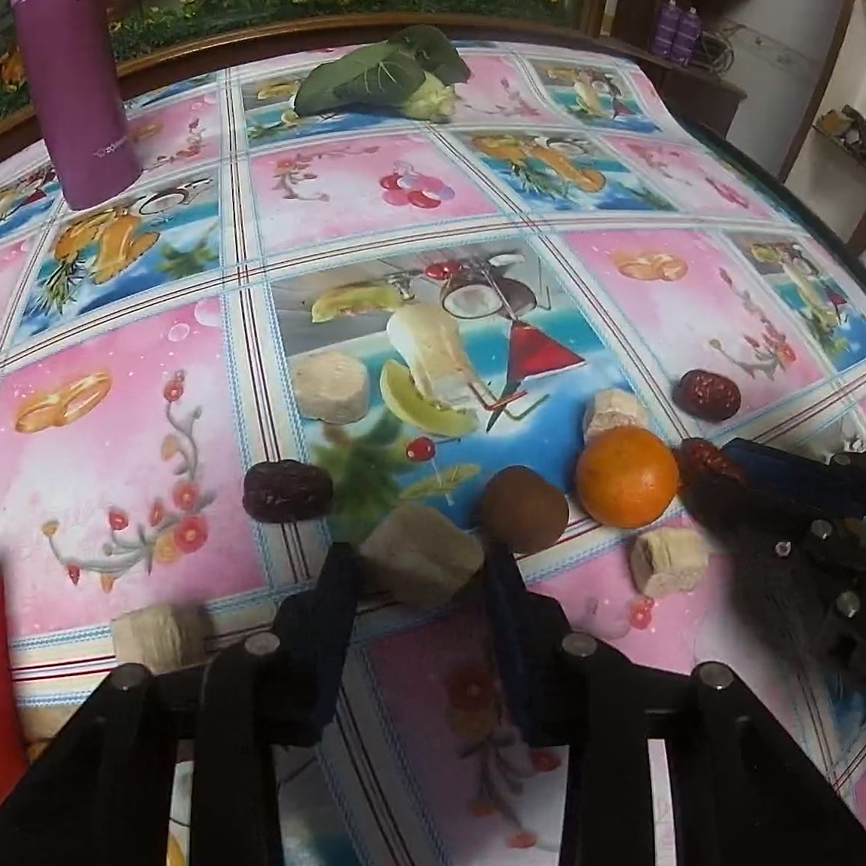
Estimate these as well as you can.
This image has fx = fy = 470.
(1) In a mirrored, selfie-style preview of this shot, which way from the pale banana chunk is the dark date: left or right?
Options: left | right
Solution: right
(2) In a pixel editor, which arrow, left or right, would you hold to drag a marker placed on the dark date over to the pale banana chunk?
Options: right | left
Solution: right
